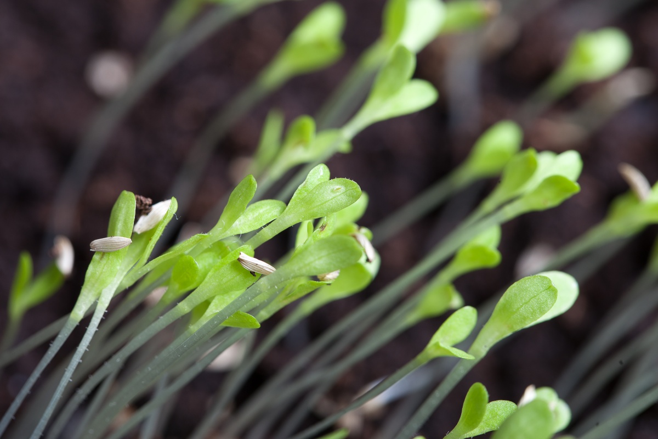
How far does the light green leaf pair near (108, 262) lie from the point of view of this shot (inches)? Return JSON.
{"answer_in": 3.1}
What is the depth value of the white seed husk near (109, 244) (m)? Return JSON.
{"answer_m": 0.078}
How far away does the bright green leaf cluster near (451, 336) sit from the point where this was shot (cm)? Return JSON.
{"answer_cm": 8.4}
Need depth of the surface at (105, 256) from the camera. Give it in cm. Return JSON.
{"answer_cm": 7.9}
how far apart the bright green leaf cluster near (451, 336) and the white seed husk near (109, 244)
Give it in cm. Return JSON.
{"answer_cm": 3.4}
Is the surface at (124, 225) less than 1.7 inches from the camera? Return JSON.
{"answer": false}
